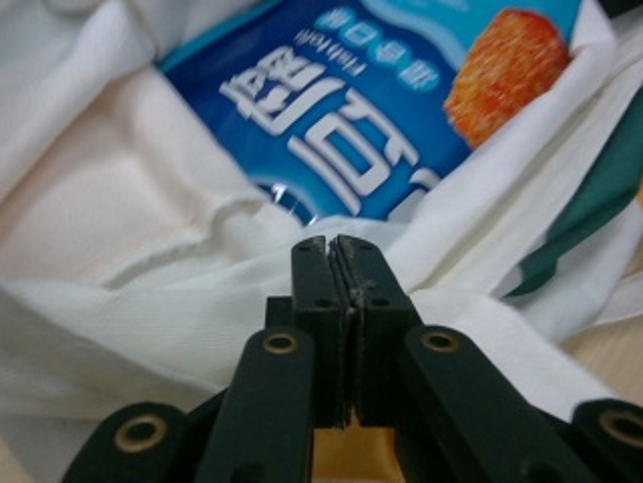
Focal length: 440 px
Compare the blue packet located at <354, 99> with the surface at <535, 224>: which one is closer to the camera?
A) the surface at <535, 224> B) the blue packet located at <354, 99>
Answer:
A
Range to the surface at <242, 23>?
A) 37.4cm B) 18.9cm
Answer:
B
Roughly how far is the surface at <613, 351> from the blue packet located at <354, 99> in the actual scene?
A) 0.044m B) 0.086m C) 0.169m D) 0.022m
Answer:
C
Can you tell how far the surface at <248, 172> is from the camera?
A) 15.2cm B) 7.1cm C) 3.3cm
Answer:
A
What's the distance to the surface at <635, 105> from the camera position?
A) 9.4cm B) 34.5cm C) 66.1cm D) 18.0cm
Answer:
D
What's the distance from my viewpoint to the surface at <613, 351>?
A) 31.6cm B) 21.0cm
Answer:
B
